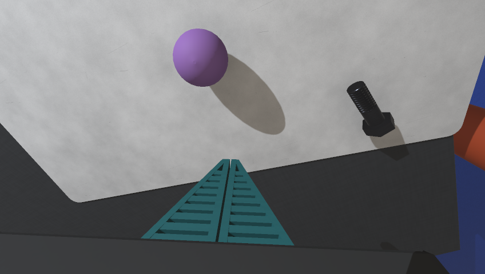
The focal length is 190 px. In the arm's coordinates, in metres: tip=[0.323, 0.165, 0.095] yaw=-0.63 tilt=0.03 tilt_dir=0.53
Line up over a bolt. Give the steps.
Bolt: pixel (370, 111)
Going straight down, the gripper lands at: (239, 99)
Error right in the picture ≈ 0.159 m
Error up in the picture ≈ -0.004 m
Picture right, in the arm's axes = (cos(yaw), sin(yaw)) = (cos(-0.63), sin(-0.63)) = (0.808, -0.589)
Picture up, in the arm's axes = (-sin(yaw), cos(yaw)) = (0.589, 0.808)
Move = error right · picture right + error up · picture up = 0.159 · (0.808, -0.589) + (-0.004) · (0.589, 0.808) = (0.126, -0.097) m
Target = tip + move = (0.323, 0.165) + (0.126, -0.097) = (0.449, 0.068) m
Length of the move = √(0.126² + (-0.097)²) = 0.159 m
Lined up before the move (within 0.02 m)? 0.159 ≥ 0.02, so no
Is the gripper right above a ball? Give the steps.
Ball: pixel (200, 57)
Going straight down, the gripper lands at: (239, 99)
Error right in the picture ≈ -0.034 m
Error up in the picture ≈ 0.055 m
Picture right, in the arm's axes = (cos(yaw), sin(yaw)) = (cos(-0.63), sin(-0.63)) = (0.808, -0.589)
Picture up, in the arm's axes = (-sin(yaw), cos(yaw)) = (0.589, 0.808)
Move = error right · picture right + error up · picture up = -0.034 · (0.808, -0.589) + 0.055 · (0.589, 0.808) = (0.005, 0.064) m
Target = tip + move = (0.323, 0.165) + (0.005, 0.064) = (0.328, 0.229) m
Length of the move = √(0.005² + 0.064²) = 0.064 m
Lined up (within 0.02 m)? 0.064 ≥ 0.02, so no
